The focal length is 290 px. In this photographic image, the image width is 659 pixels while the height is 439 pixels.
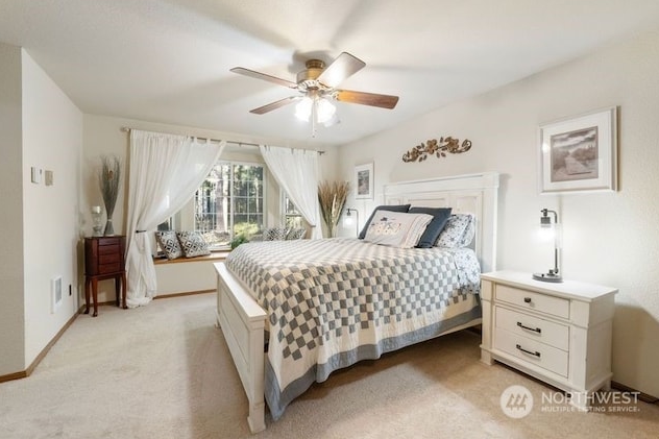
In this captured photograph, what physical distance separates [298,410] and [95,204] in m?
3.50

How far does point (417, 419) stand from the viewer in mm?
1637

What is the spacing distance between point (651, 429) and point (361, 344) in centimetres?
160

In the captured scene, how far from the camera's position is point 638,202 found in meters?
1.87

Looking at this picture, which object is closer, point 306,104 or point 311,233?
point 306,104

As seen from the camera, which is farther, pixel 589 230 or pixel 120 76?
pixel 120 76

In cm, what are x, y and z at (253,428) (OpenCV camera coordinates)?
(-40, 110, 153)

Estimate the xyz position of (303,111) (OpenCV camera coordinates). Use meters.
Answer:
(-0.20, -0.85, 2.28)

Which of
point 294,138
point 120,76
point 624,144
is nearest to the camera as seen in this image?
point 624,144

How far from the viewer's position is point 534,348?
6.48 ft

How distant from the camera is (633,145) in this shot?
6.18 feet

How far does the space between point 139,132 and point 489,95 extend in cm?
401

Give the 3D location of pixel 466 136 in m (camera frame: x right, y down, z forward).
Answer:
(1.40, -0.85, 2.97)

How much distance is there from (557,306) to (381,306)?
3.67 ft

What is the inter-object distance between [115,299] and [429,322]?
3714mm

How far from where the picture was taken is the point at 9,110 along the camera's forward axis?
78.7 inches

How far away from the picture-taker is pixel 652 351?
5.93 feet

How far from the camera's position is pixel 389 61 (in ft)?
7.19

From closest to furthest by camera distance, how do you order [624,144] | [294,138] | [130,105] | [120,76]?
[624,144]
[120,76]
[130,105]
[294,138]

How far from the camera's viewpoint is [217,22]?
174cm

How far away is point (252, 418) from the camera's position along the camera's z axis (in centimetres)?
154

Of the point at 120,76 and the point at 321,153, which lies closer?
the point at 120,76

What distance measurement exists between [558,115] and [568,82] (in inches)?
9.2
